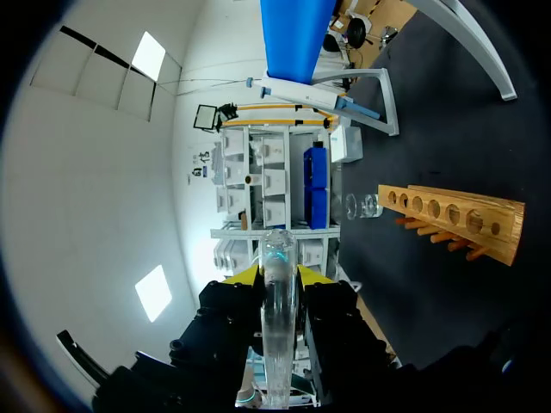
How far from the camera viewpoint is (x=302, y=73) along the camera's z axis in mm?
213

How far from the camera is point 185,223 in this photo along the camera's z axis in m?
2.50

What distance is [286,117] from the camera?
86.17 inches

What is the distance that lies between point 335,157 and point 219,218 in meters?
2.18

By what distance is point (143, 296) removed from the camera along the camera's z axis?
4.806 ft

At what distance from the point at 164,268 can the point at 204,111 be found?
2.11 metres

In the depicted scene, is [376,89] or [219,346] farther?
[376,89]

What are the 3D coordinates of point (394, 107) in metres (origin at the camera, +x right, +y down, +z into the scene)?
(0.248, -0.199, 0.293)

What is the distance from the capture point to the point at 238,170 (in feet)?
6.18

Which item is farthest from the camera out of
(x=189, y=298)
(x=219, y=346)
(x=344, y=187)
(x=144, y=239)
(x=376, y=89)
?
(x=189, y=298)

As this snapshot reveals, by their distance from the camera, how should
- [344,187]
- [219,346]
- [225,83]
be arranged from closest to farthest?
[219,346]
[344,187]
[225,83]

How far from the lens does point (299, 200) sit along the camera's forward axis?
2.43 meters

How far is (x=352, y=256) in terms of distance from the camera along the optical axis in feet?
1.97

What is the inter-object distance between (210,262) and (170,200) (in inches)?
44.93

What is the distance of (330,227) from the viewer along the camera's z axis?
194.6 cm

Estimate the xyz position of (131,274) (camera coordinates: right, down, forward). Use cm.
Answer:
(-163.4, 81.0, 139.0)

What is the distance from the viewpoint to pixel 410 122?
25.8 cm

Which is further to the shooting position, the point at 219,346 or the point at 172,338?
the point at 172,338

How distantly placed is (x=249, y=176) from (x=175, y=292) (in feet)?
7.20

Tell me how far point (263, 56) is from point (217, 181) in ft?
6.68

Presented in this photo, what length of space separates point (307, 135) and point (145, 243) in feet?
8.24

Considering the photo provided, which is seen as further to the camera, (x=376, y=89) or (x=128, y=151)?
(x=128, y=151)

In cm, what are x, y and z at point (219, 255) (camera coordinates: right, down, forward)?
(-68.6, 63.0, 197.4)
